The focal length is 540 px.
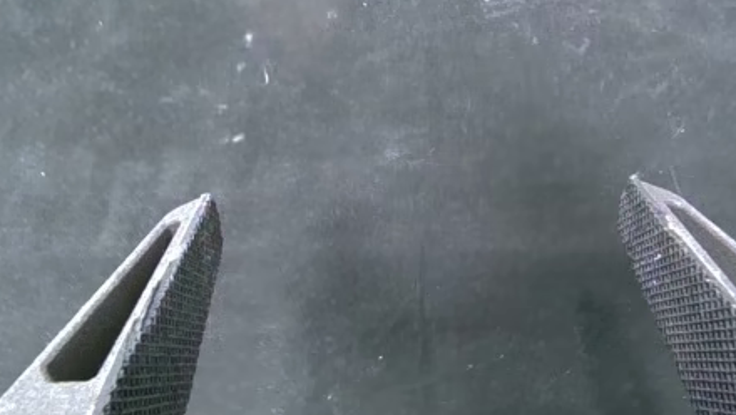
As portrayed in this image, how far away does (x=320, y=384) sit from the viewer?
0.183 meters

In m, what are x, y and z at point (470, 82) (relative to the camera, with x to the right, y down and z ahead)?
(0.045, -0.054, 0.237)

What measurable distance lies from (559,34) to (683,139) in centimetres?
7.2

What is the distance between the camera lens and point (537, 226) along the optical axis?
206 millimetres

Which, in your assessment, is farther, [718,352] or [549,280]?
[549,280]

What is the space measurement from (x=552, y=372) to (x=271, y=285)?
104mm

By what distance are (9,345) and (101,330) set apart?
0.143 meters

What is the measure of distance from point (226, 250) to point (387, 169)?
0.231ft

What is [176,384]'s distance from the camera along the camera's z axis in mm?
92

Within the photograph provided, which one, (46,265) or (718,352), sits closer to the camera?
(718,352)

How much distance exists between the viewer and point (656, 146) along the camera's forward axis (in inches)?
8.65

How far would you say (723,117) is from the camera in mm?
225

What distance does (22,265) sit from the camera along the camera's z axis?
0.676 feet

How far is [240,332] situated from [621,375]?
13.3cm

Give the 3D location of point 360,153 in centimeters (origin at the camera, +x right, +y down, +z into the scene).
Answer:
(-0.3, -2.2, 22.3)

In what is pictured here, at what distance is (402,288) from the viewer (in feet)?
0.646

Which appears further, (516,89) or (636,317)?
(516,89)

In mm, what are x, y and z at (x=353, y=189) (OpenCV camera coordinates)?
(-5, -7, 216)

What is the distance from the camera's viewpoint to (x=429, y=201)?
8.35 inches

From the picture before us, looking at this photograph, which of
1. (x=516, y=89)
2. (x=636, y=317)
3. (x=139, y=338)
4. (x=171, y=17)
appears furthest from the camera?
(x=171, y=17)

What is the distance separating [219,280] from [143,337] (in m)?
0.122

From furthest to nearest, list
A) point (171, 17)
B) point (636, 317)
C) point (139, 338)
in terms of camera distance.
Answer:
point (171, 17)
point (636, 317)
point (139, 338)

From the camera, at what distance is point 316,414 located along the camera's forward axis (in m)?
0.179
